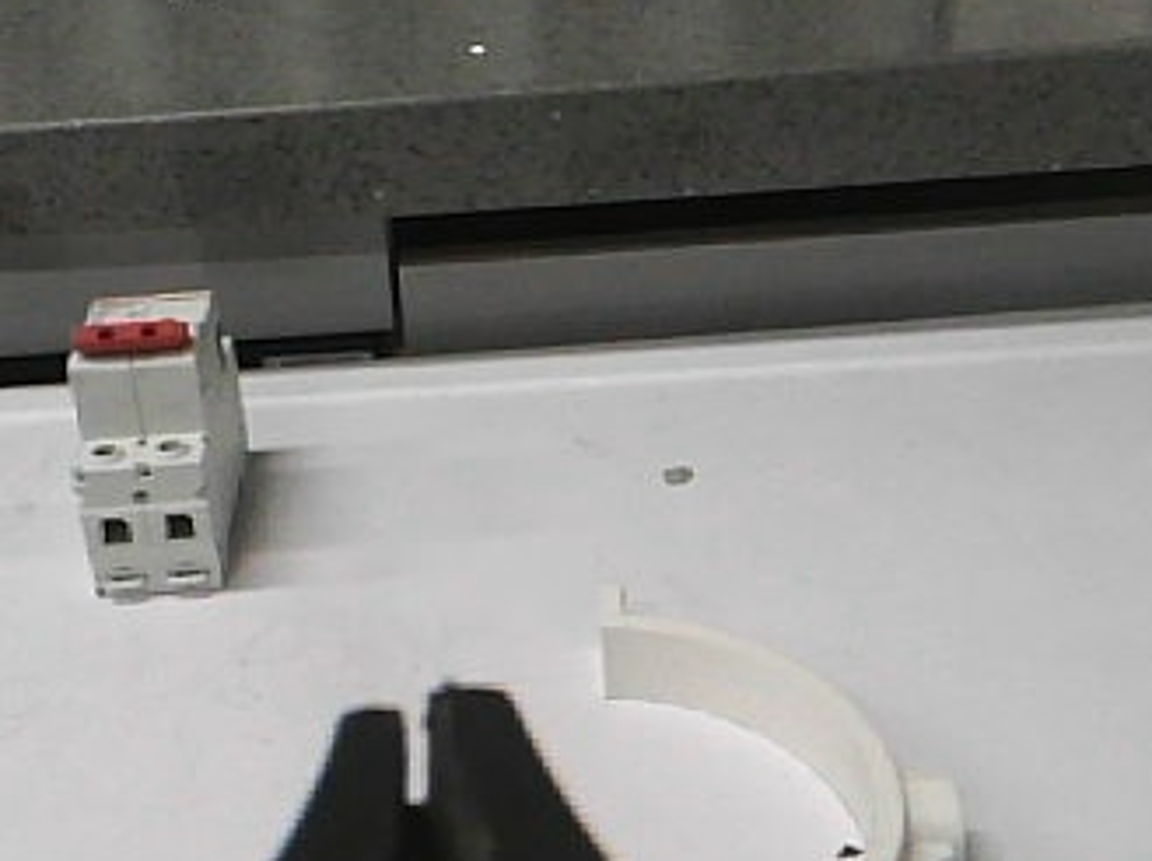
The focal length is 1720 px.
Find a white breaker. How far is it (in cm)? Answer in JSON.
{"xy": [152, 365], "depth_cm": 46.2}
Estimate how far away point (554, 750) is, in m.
0.405
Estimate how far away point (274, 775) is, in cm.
40.6
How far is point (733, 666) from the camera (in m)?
0.401
